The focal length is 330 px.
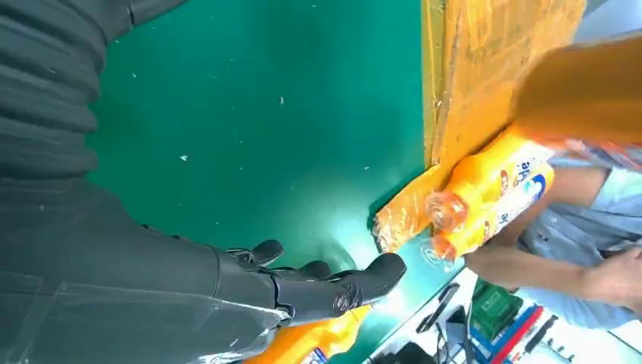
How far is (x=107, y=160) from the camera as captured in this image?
21.5cm

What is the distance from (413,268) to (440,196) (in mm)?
224

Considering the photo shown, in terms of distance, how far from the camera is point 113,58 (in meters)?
0.189

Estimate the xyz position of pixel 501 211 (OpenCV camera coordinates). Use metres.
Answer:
(0.309, 0.046, 0.560)

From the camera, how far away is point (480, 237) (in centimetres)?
55.7

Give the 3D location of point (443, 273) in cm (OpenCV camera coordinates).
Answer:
(29.1, 21.3, 78.1)

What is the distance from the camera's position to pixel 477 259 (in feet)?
2.548

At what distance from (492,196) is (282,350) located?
0.367 meters

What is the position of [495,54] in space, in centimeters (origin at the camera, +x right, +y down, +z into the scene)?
(22.0, -16.4, 41.1)

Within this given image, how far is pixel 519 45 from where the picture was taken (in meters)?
0.431

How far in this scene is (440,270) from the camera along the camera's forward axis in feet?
2.492

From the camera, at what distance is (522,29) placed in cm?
41.5

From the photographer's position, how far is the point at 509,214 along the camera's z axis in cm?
57.4

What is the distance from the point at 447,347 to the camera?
1193 mm
